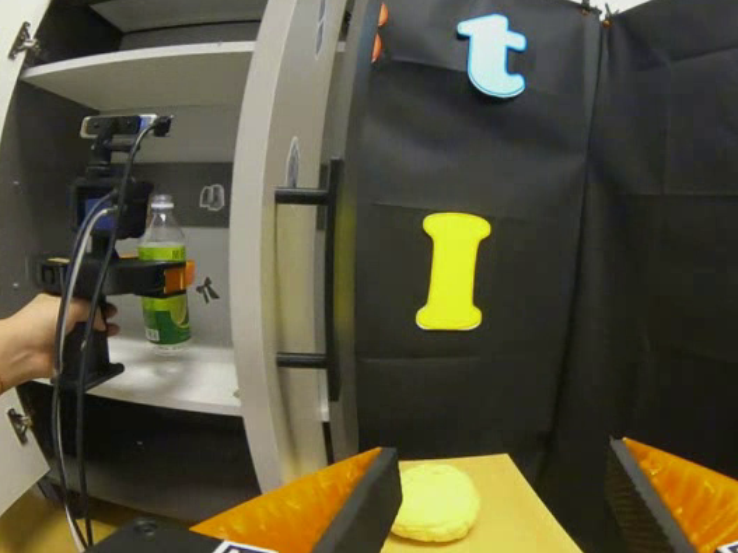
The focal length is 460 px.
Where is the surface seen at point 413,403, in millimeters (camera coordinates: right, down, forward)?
(101, 368, 1101)

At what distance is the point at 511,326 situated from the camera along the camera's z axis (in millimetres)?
1115

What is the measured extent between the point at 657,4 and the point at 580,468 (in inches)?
59.13

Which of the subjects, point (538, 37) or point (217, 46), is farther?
point (538, 37)

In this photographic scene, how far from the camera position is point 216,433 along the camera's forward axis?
75.1 cm

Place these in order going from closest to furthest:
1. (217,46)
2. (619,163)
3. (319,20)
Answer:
(319,20), (217,46), (619,163)

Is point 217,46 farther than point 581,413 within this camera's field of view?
No

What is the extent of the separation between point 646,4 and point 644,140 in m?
0.49

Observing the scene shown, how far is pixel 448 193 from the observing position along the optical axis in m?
1.05

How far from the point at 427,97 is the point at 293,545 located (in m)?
1.09

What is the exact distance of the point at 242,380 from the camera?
213 mm

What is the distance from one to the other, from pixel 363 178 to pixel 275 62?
2.720 feet

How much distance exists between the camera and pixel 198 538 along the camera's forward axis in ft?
0.27

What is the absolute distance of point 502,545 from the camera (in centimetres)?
58.8

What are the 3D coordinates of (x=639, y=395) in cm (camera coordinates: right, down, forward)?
(62.2, 34.0, 89.5)

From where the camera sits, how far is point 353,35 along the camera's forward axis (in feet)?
1.33

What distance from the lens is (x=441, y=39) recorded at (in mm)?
1001

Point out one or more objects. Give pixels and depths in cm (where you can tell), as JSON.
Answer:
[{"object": "round yellow coaster", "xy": [436, 503], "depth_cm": 62.0}, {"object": "bottle", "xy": [167, 321]}]
